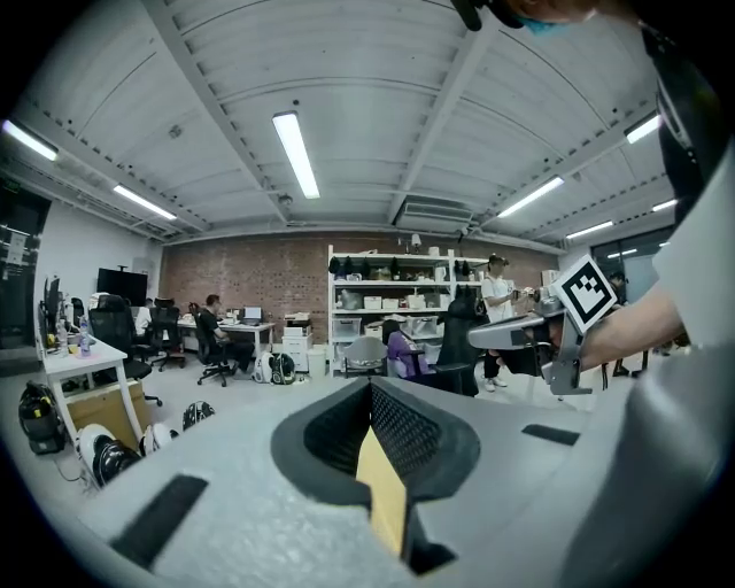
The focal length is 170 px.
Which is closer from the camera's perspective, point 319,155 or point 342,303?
point 319,155

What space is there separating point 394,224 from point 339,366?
2.876 meters

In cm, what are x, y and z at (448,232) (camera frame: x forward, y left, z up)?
(347.4, -174.6, 130.5)

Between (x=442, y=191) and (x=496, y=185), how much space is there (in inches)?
36.15

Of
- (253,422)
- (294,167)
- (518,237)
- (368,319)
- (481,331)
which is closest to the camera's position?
(481,331)

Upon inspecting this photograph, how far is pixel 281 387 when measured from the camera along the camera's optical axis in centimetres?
205.3

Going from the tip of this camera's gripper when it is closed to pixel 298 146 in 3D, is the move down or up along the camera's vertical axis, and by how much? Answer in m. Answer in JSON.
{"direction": "up", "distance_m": 1.400}

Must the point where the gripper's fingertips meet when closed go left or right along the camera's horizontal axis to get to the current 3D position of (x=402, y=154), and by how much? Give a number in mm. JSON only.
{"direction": "right", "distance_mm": 425}

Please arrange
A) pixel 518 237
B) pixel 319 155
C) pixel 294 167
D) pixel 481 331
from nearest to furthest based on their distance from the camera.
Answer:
pixel 481 331, pixel 294 167, pixel 319 155, pixel 518 237

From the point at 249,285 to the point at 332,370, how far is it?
235.9 cm

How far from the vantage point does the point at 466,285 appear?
2853mm

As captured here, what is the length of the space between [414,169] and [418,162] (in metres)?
0.137

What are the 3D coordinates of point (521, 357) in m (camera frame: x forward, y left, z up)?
(0.190, -0.218, -0.093)

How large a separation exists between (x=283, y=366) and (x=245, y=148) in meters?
2.870

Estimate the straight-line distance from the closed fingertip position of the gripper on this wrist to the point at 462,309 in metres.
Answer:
1.483

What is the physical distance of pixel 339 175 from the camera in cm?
222.7

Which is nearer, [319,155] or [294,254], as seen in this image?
[319,155]

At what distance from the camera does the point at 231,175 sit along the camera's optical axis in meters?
1.839

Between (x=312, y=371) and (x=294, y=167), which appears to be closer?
(x=294, y=167)

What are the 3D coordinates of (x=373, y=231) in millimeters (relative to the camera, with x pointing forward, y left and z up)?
(3444, -114, 1253)

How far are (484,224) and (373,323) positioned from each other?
303.1 cm

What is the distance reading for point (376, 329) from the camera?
265.2 centimetres

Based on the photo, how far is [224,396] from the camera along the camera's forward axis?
157.5 centimetres

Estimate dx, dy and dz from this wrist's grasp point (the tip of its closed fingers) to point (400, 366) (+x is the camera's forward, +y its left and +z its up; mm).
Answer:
(1826, -369, -830)

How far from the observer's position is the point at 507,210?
2.206m

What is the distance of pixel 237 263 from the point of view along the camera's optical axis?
10.219ft

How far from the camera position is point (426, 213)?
9.155 feet
